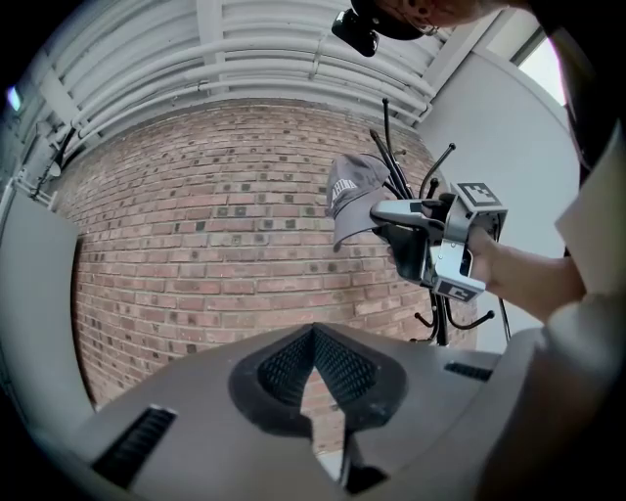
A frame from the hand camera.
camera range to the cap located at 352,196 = 26.9 cm
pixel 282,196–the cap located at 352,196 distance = 43.4 cm
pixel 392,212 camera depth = 20.0 cm
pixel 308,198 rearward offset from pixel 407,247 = 44.1 cm
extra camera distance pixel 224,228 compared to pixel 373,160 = 23.6 cm
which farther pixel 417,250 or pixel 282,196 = pixel 282,196
